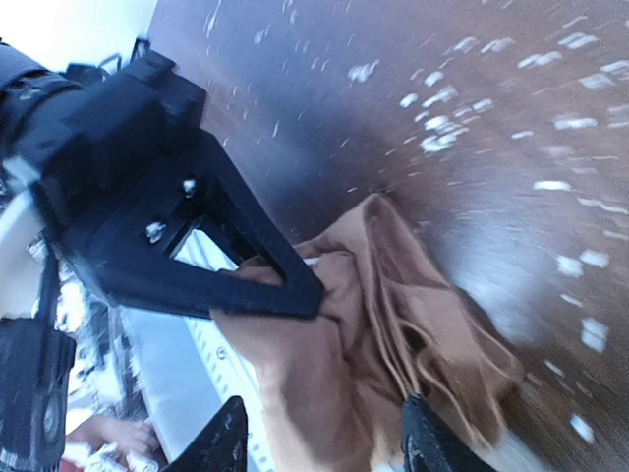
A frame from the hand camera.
Only counting the approach direction, the brown cloth seen at (394, 334) is forward of the fingertip plane by 3cm.
Compared with the fingertips, the brown cloth seen at (394, 334) sits off to the side by 3cm right.
